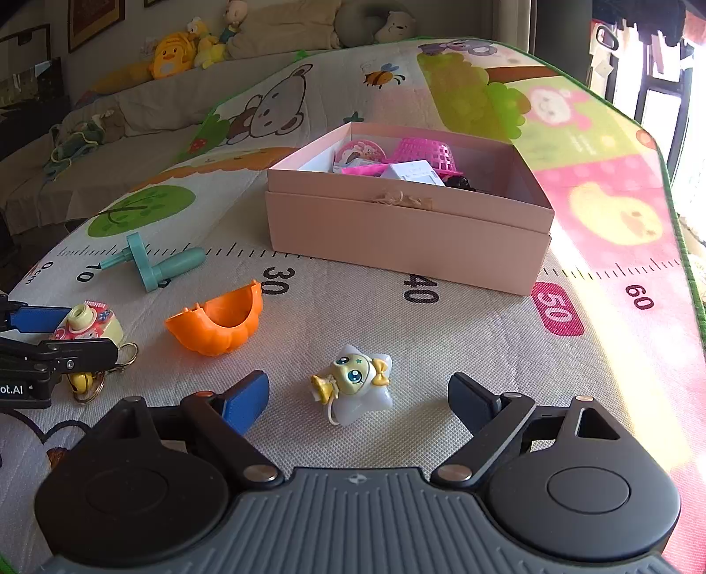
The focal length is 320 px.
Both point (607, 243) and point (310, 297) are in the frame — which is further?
point (607, 243)

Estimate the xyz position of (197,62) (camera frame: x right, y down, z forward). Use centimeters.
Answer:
(-70.3, -103.5, 104.6)

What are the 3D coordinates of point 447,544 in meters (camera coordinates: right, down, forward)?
(0.014, 0.038, 0.039)

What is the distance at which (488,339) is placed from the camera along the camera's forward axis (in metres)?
0.186

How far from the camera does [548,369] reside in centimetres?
16.5

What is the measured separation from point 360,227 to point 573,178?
0.324 metres

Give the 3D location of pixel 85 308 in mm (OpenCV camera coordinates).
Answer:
(-179, 7, 161)

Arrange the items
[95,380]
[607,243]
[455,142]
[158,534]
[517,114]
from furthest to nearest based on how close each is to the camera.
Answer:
[517,114]
[455,142]
[607,243]
[95,380]
[158,534]

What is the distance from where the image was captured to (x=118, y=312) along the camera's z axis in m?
0.199

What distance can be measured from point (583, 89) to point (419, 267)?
48.6cm

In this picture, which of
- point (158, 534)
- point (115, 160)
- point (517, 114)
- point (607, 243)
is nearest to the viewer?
point (158, 534)

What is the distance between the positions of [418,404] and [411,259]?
0.345 ft

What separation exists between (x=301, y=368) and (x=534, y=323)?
0.492 ft

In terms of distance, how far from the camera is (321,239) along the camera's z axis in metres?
0.233

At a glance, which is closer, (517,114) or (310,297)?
(310,297)

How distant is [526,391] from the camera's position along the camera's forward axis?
0.511 feet

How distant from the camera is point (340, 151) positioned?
32.5 cm

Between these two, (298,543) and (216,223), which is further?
(216,223)

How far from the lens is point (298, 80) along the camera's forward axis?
628 millimetres

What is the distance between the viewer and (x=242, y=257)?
0.821ft

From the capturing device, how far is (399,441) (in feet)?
0.454

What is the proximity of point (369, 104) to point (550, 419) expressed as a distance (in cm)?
57.6

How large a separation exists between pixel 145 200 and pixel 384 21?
3.866ft
